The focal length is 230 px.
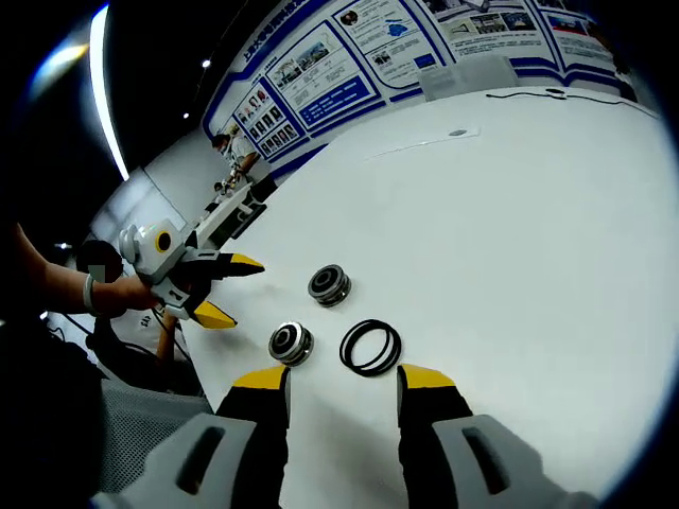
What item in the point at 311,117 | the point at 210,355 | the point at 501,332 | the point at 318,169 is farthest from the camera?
the point at 311,117

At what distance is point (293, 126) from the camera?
253.3cm

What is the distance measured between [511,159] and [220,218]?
2161mm

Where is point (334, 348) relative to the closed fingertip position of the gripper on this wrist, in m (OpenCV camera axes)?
(-0.012, 0.011, 0.055)

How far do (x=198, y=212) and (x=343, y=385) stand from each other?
4.510 meters

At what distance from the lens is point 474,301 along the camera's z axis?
0.466 ft

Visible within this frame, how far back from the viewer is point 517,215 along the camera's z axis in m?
0.166

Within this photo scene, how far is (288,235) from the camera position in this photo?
0.411 metres

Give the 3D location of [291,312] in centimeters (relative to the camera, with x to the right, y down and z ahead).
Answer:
(-5.9, 5.6, 24.5)

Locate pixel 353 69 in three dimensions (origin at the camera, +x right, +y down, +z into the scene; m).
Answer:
(0.099, -1.892, 1.596)

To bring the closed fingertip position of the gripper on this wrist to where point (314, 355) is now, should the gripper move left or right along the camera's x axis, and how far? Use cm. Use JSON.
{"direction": "left", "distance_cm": 3.0}

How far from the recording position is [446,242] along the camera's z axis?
0.197 meters

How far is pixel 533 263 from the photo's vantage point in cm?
12.9

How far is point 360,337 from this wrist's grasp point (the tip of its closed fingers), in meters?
0.051

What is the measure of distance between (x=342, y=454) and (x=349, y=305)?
13.1 cm

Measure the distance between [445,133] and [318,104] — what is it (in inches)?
92.73

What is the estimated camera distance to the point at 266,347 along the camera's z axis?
225 millimetres

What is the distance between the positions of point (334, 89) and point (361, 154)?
203.3cm

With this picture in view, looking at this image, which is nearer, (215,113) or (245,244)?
(245,244)

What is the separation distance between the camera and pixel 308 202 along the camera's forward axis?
494 mm

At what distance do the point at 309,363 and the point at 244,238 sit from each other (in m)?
0.502

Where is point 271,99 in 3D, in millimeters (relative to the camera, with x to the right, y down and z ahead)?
(-947, -2133, 2254)

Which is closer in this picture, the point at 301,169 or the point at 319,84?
the point at 301,169

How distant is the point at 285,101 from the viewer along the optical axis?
2.220 metres

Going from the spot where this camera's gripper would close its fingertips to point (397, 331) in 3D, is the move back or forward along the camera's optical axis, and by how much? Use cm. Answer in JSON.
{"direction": "forward", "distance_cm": 3.6}

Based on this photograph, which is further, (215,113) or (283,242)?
(215,113)

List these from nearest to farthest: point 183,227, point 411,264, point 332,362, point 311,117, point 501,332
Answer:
point 501,332, point 332,362, point 411,264, point 311,117, point 183,227
